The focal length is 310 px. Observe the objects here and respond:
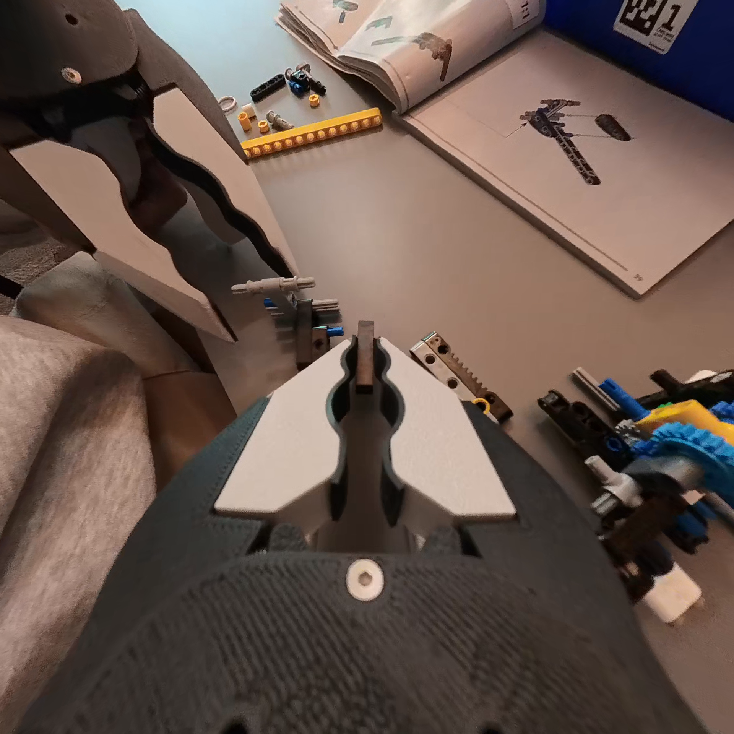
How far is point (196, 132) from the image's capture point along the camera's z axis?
0.144 metres

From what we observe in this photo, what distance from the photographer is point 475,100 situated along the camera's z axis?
0.691ft

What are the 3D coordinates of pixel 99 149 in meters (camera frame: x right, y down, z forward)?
(-0.128, -0.104, 0.147)

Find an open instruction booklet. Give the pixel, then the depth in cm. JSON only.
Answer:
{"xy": [556, 159], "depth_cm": 18.8}

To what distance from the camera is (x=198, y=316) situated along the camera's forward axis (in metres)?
0.148

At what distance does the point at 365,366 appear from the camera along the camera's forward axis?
0.139 meters

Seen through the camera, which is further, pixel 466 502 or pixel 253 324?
pixel 253 324

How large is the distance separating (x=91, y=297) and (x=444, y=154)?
0.938ft

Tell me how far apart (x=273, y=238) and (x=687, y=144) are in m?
0.244

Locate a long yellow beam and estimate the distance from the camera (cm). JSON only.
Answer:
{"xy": [314, 135], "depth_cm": 21.7}

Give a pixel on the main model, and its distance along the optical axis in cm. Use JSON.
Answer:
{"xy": [655, 457], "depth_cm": 9.7}

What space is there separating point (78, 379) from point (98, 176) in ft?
0.299

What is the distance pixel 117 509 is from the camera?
13.7cm

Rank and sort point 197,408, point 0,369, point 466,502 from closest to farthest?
1. point 466,502
2. point 0,369
3. point 197,408

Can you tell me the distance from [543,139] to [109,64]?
0.228 m

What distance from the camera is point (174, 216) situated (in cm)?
20.0

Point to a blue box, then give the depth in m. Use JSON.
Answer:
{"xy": [715, 79], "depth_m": 0.176}

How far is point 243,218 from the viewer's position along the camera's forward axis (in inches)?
6.10

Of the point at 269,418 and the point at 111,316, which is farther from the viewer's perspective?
the point at 111,316

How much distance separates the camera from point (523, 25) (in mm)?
215

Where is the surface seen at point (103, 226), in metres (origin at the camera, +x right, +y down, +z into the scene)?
(-0.109, -0.058, 0.127)
